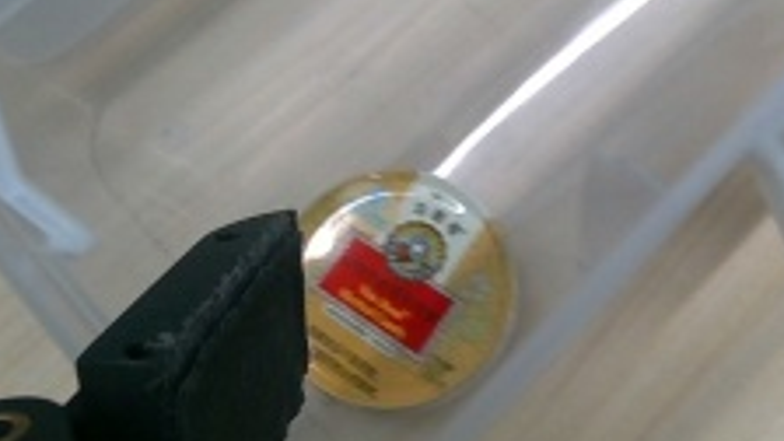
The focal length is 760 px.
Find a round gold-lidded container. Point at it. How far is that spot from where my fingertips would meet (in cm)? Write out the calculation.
Where the fingertips would meet: pixel (572, 260), depth ≈ 11.4 cm
Round gold-lidded container: pixel (411, 288), depth ≈ 21.7 cm
Ahead = object depth - fingertip depth = 21.7 - 11.4 = 10.3 cm
Right of the fingertips ≈ -3.7 cm
Down from the fingertips ≈ 1.5 cm
Distance = √(ahead² + right² + down²) = √(10.3² + (-3.7)² + 1.5²) = 11.0 cm
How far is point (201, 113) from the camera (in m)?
0.266
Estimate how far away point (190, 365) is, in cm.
6.9
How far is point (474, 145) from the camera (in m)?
0.258
